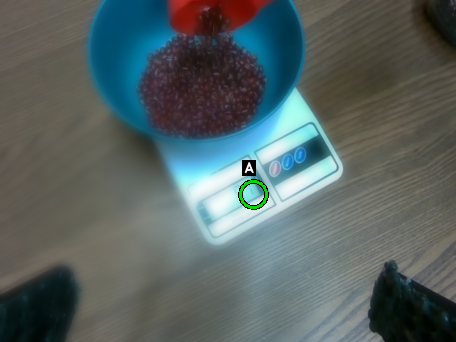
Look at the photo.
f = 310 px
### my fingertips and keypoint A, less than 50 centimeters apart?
Yes

